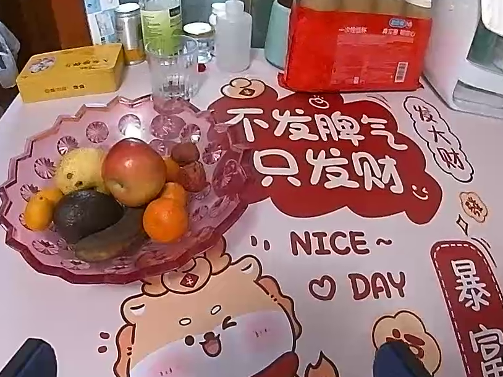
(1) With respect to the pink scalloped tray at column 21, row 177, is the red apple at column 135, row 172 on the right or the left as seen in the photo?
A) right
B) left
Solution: A) right
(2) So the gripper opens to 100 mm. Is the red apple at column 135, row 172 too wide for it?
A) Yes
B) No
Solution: B) No
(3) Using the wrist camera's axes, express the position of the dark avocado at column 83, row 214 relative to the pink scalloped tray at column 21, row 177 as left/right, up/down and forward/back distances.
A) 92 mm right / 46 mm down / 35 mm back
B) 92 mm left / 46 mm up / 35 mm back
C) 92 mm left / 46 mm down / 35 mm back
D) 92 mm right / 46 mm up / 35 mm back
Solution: A) 92 mm right / 46 mm down / 35 mm back
